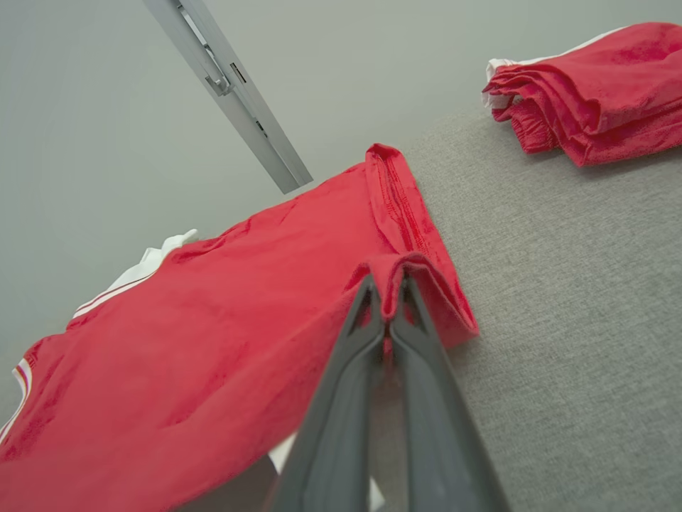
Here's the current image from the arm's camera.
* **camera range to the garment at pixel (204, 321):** 27.4 centimeters.
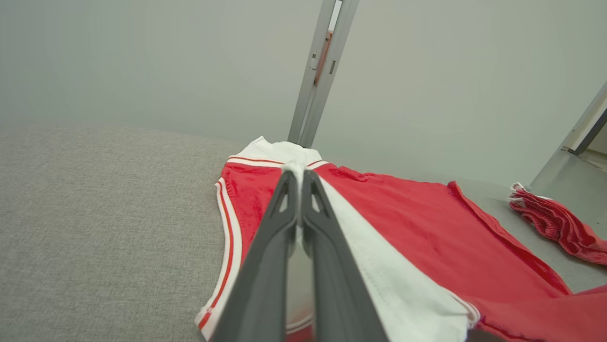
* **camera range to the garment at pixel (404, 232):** 32.9 centimeters.
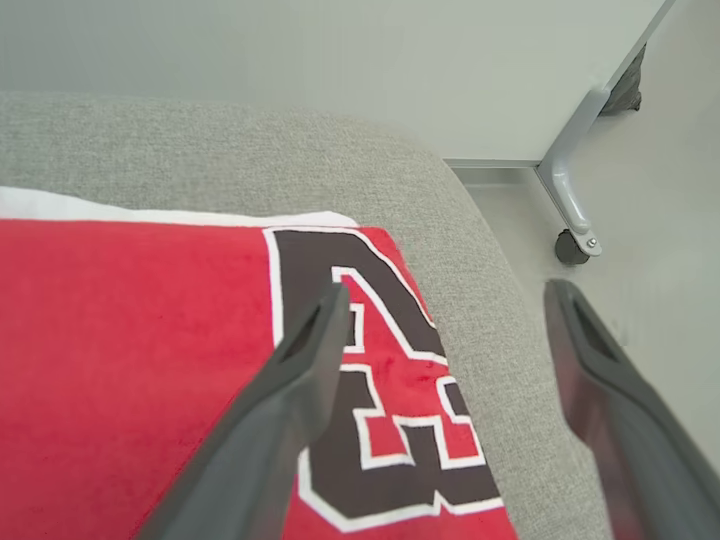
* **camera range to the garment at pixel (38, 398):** 12.8 centimeters.
